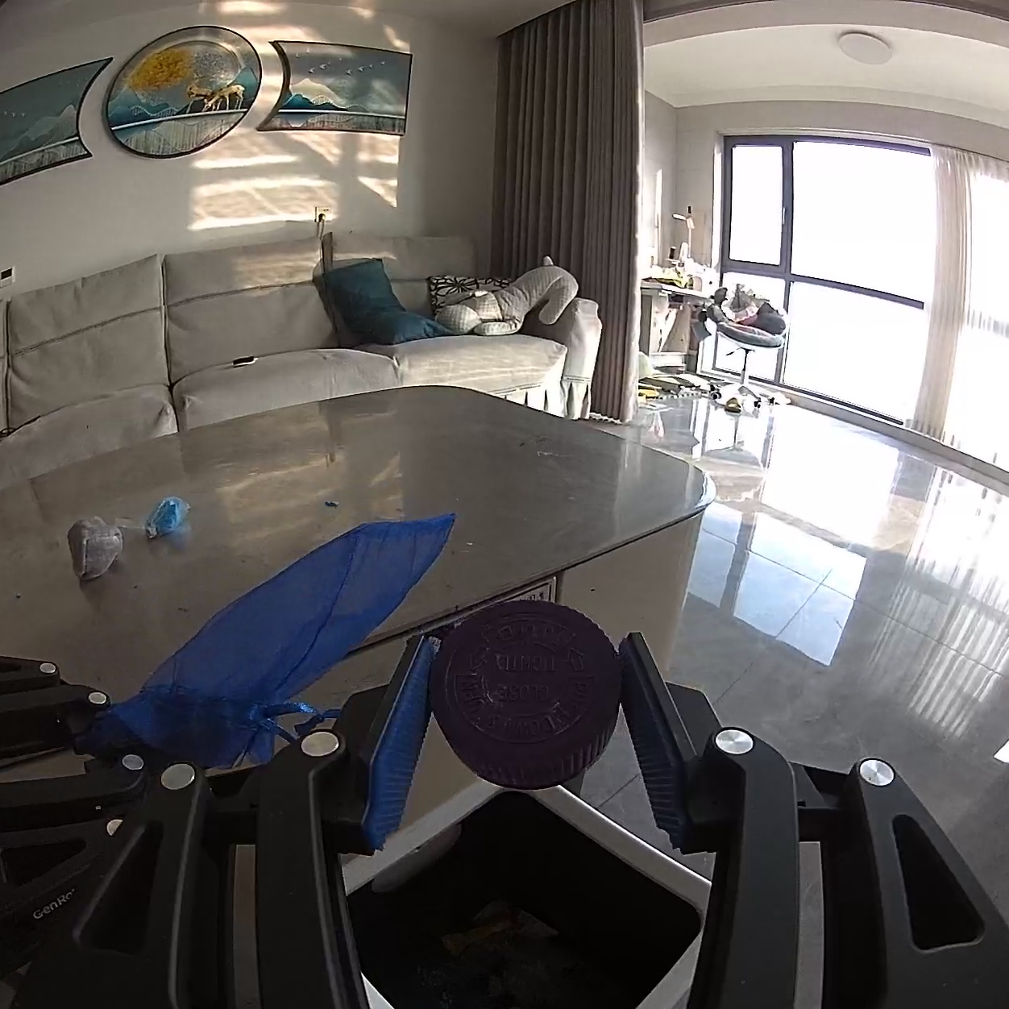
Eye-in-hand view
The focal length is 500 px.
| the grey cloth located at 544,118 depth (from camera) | 1.911 m |
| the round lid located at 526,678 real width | 0.039 m |
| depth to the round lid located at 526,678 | 0.101 m |
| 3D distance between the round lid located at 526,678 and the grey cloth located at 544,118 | 2.826 m |
